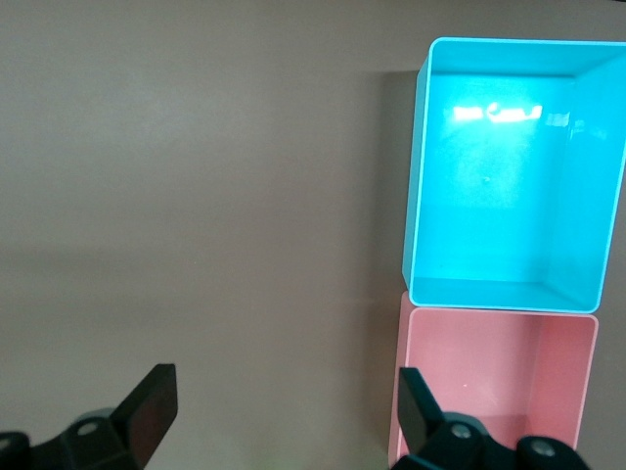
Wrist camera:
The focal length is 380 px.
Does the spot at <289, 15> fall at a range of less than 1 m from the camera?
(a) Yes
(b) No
a
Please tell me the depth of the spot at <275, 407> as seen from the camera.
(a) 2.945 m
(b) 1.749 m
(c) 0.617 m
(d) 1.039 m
c
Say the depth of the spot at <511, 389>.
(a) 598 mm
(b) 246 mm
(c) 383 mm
a
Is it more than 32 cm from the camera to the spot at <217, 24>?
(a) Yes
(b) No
a
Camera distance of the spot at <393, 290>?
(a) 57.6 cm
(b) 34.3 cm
a
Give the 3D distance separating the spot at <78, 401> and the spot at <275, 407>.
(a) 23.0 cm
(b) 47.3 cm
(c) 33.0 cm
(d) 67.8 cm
c
